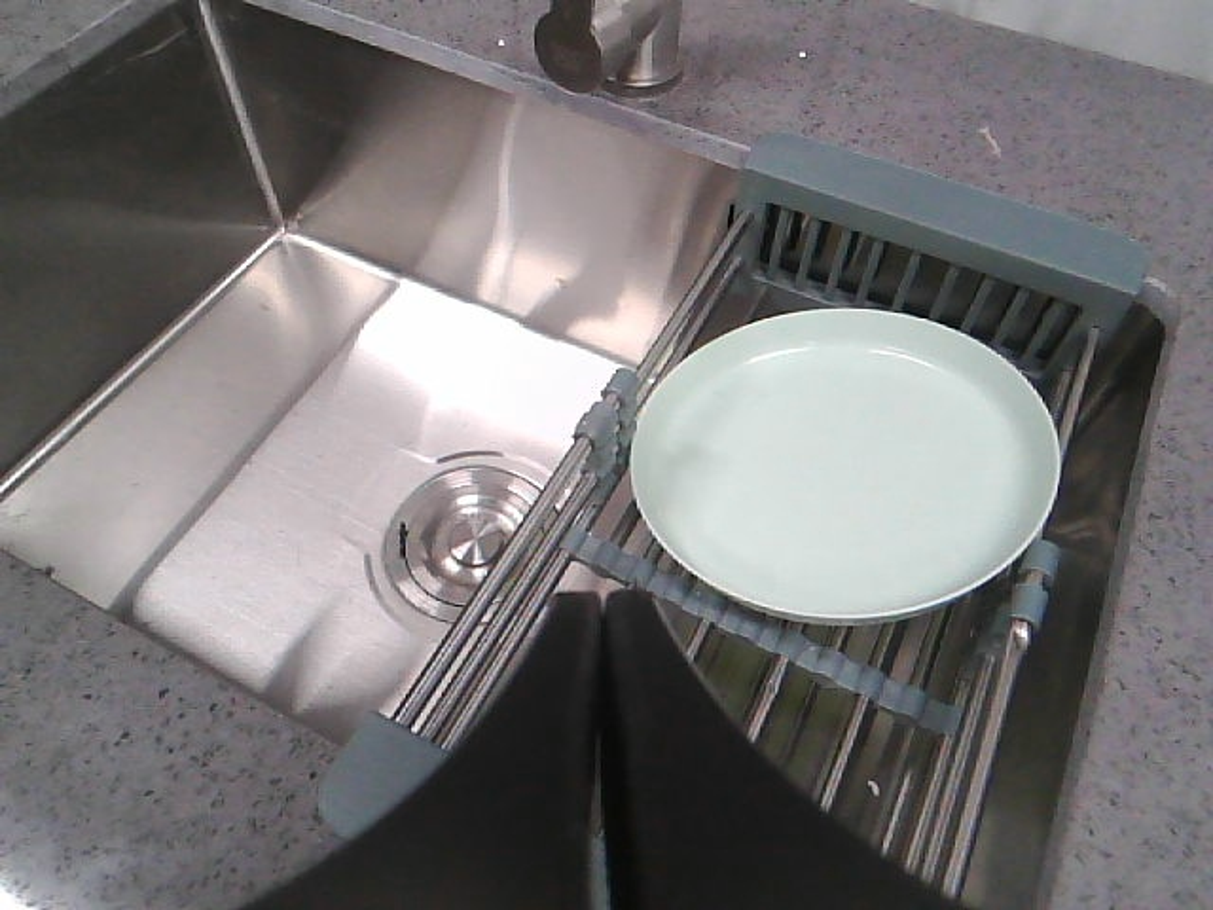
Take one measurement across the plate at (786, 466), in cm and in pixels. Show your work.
True size: about 17.8 cm
Edges: (632, 466), (1058, 466)
Apparent size = 1058 - 632 = 426 px
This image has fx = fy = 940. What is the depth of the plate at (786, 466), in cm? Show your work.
Distance from the camera = focal length * true size / apparent size = 940 * 17.8 / 426 = 39.3 cm
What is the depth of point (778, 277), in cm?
51.7
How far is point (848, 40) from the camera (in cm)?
54.3
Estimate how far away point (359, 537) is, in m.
0.59
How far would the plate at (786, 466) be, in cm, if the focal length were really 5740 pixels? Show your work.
Distance from the camera = focal length * true size / apparent size = 5740 * 17.8 / 426 = 239.8 cm
